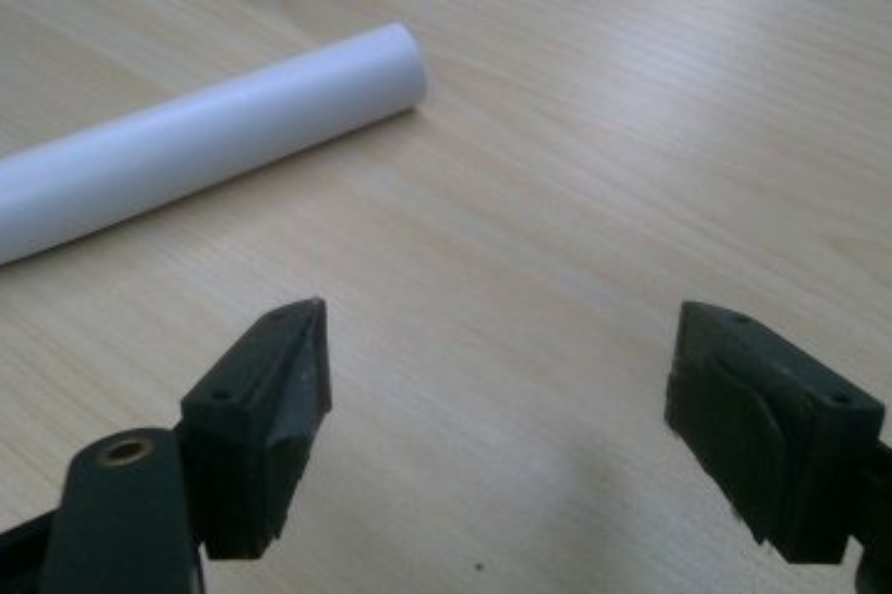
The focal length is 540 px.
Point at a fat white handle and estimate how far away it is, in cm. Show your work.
Position in the image: (87, 179)
Endpoints: (151, 108), (182, 195)
Size in the image = sqrt((182 - 151)^2 + (195 - 108)^2) = 92 px
Real size ≈ 2.4 cm
Depth = focal length * real size / size in the image = 540 * 2.4 / 92 = 14.1 cm
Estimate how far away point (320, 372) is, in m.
0.092
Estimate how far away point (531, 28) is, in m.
0.211
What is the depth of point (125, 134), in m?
0.145
